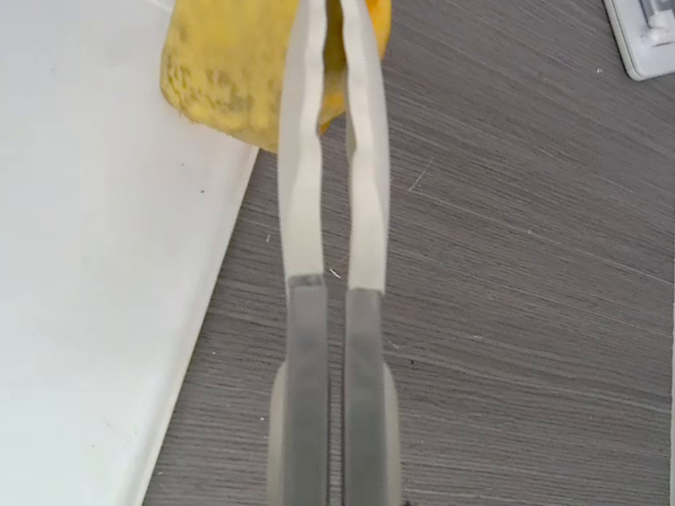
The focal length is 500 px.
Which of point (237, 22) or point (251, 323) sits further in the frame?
point (251, 323)

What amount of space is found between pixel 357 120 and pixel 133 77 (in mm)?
174

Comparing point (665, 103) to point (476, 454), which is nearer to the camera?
point (476, 454)

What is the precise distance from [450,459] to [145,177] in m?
0.214

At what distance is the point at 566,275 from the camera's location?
1.105ft

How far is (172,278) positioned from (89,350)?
44mm

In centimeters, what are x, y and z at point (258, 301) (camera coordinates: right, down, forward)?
(-4.0, 2.3, 24.6)

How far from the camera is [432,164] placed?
0.303 meters

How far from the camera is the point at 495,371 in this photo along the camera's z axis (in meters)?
0.301

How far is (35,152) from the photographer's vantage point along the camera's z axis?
21.2 cm

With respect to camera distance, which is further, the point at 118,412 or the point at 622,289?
the point at 622,289

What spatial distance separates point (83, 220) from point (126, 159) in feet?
0.106

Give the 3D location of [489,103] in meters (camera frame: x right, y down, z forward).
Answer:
(0.100, -0.092, 0.329)

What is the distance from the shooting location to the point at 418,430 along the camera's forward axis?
0.274 metres

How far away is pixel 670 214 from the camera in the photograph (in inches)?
15.48

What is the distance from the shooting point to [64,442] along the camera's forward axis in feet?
0.664

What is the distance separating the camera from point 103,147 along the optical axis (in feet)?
0.735

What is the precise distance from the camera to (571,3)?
0.377 m

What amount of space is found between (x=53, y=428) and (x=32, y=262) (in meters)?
0.065

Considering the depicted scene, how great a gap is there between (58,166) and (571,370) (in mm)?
316

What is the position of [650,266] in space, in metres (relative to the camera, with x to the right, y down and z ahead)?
(0.236, 0.010, 0.375)

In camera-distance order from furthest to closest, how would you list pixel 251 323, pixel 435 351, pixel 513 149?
1. pixel 513 149
2. pixel 435 351
3. pixel 251 323

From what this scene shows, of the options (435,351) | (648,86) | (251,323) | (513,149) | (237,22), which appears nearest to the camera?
(237,22)
